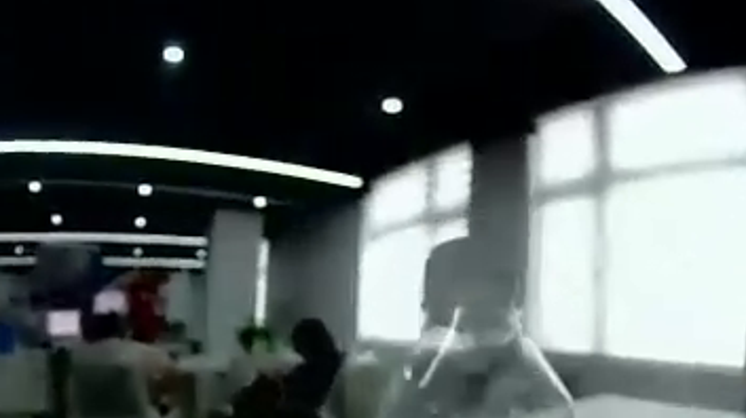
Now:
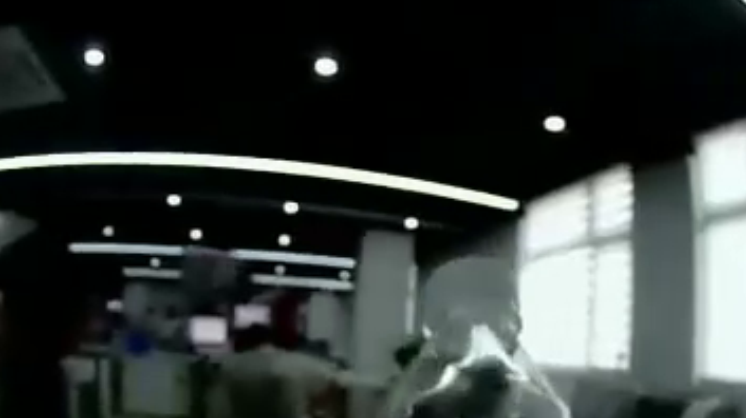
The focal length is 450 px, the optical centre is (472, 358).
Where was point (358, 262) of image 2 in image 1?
[210, 242]
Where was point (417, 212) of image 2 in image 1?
[265, 191]
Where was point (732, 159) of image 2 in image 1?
[571, 139]
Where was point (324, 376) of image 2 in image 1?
[161, 363]
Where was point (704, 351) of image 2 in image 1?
[536, 324]
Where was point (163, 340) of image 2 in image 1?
[27, 333]
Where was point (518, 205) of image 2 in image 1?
[363, 183]
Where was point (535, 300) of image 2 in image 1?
[375, 276]
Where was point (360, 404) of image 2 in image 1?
[204, 388]
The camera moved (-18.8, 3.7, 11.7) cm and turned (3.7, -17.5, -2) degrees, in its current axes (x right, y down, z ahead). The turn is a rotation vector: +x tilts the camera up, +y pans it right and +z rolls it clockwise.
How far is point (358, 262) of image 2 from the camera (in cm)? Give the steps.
Same point in image 1: (210, 242)
Lens distortion: too large to triangulate
Depth by eye ≈ 544.6 cm
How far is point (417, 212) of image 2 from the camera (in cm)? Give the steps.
Same point in image 1: (265, 191)
Lens distortion: too large to triangulate
Depth by eye ≈ 518.9 cm
